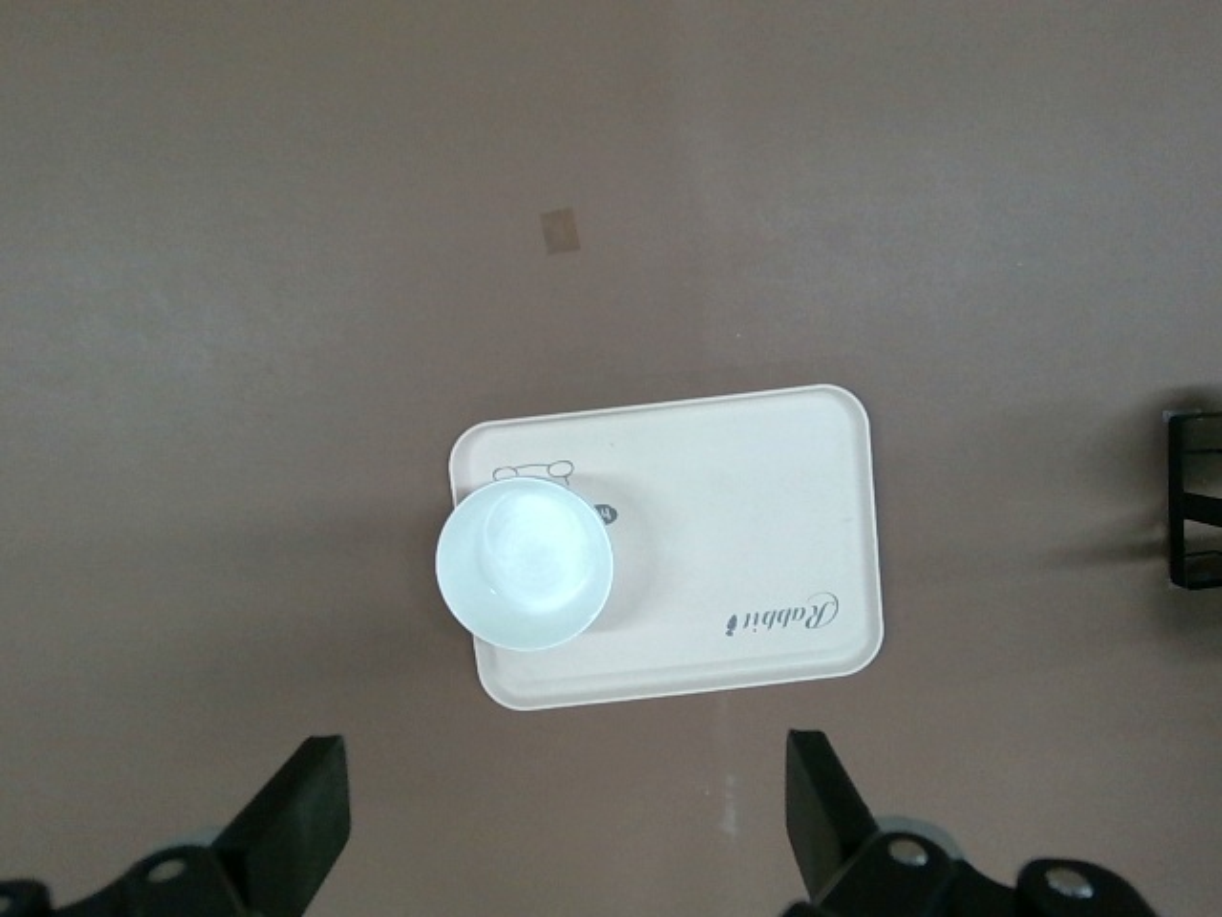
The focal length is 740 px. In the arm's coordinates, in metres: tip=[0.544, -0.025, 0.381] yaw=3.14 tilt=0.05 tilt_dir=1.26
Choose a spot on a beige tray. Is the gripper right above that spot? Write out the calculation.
Beige tray: pixel (764, 497)
Spot straight below the gripper: (611, 479)
Offset right in the picture ≈ 0.113 m
Offset up in the picture ≈ -0.016 m
Picture right, in the arm's axes = (cos(yaw), sin(yaw)) = (cos(3.14), sin(3.14)) = (-1.000, 0.002)
Picture up, in the arm's axes = (-sin(yaw), cos(yaw)) = (-0.002, -1.000)
Move = offset right × picture right + offset up × picture up = 0.113 × (-1.000, 0.002) + (-0.016) × (-0.002, -1.000) = (-0.113, 0.016) m
Target = tip + move = (0.544, -0.025) + (-0.113, 0.016) = (0.431, -0.009) m
Length of the move = √((-0.113)² + 0.016²) = 0.114 m
Lined up (within 0.02 m)? 0.114 ≥ 0.02, so no
